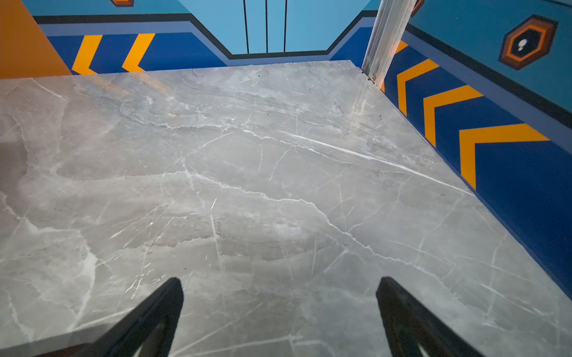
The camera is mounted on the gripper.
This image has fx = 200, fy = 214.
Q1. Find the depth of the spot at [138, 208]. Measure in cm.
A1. Looks like 19.7 cm.

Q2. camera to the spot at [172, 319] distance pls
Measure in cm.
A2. Roughly 8.7 cm.

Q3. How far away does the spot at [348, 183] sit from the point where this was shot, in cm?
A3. The camera is 22.4 cm from the spot at [348, 183].

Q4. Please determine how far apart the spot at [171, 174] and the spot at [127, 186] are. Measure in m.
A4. roughly 0.043 m

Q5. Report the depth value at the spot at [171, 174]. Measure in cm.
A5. That's 22.4 cm.

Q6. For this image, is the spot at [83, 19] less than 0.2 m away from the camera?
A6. no

